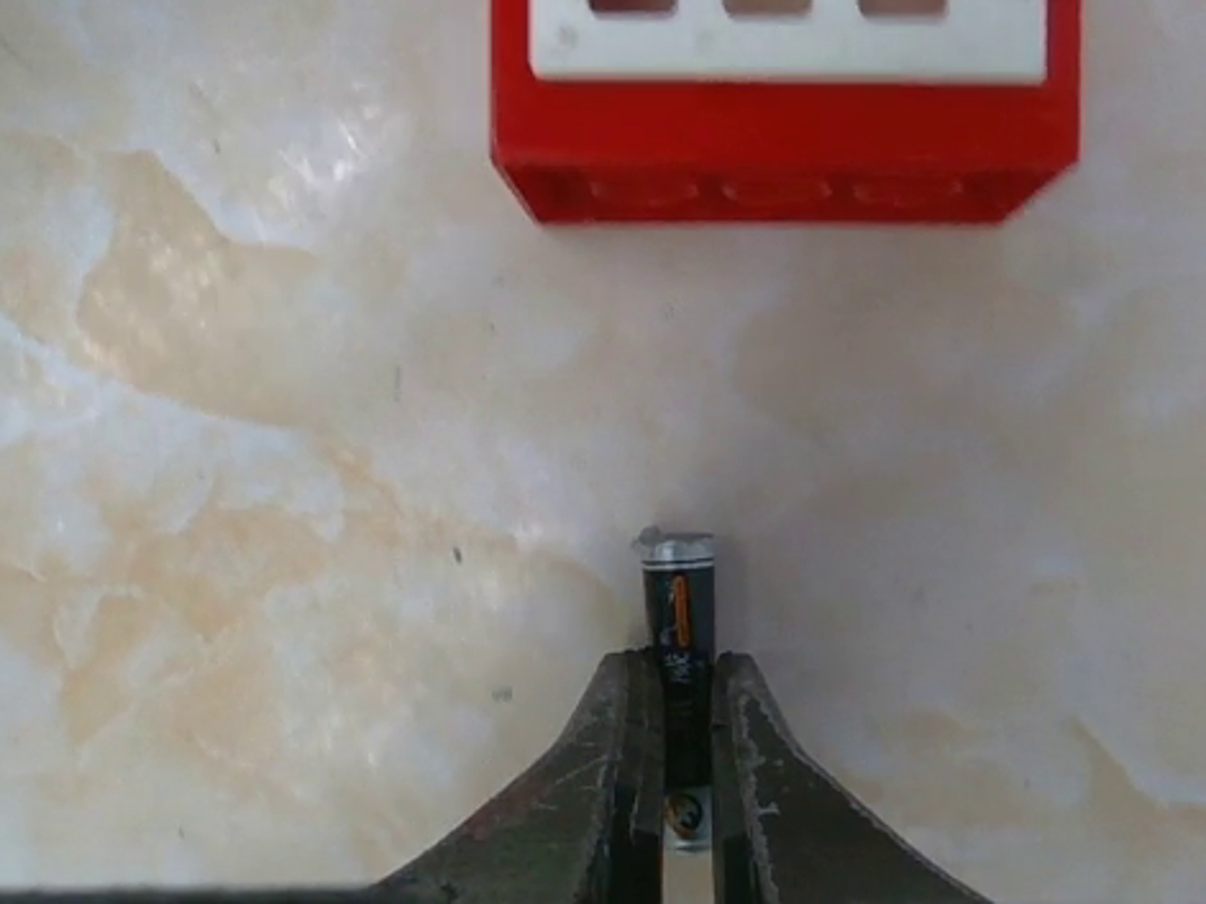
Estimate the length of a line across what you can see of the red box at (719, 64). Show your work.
Real span ≈ 6.3 cm
Endpoints: (490, 64), (1081, 64)
Span in the image = 1081 - 490 = 591 px
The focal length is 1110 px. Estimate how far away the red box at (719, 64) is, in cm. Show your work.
Depth = focal length × real span / span in the image = 1110 × 6.3 / 591 = 11.8 cm
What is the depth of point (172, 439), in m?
0.151
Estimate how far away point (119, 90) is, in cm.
14.8
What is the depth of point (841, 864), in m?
0.080
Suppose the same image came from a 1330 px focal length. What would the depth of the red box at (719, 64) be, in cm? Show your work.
Depth = focal length × real span / span in the image = 1330 × 6.3 / 591 = 14.2 cm
